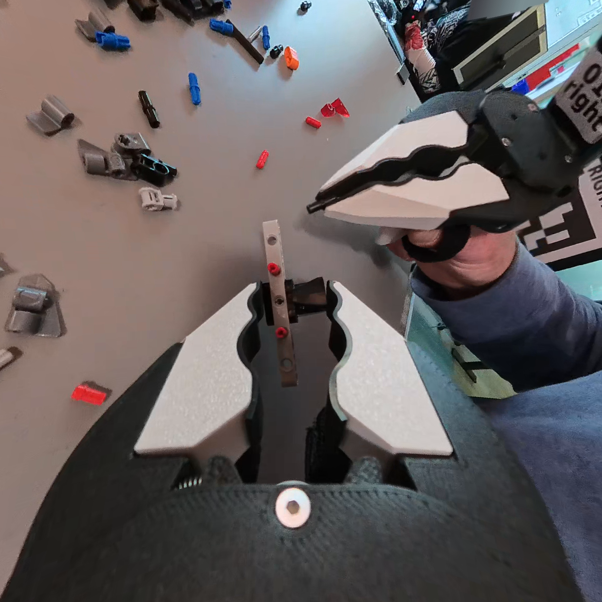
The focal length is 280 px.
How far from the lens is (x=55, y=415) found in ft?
0.313

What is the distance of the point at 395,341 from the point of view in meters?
0.093

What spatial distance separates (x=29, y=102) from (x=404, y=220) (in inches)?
6.79

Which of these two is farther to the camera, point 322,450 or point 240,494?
point 322,450

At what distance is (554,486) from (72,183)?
281mm

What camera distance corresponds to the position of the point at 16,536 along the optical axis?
0.082m

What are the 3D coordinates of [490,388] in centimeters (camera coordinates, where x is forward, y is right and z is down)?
(301.0, 202.1, 94.4)

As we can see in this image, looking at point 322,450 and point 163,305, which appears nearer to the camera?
point 163,305

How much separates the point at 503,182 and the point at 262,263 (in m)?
0.144

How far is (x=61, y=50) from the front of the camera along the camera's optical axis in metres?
0.127

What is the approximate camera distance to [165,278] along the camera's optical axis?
0.436ft

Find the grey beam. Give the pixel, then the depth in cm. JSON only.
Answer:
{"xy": [279, 297], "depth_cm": 14.3}

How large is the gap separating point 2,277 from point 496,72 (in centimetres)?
182.8

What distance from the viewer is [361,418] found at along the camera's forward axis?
0.222ft

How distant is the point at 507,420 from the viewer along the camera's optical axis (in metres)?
0.209

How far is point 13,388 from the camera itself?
0.090 meters

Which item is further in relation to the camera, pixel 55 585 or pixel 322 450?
pixel 322 450

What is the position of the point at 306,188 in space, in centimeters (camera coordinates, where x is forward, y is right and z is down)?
(22.2, 0.4, -8.7)
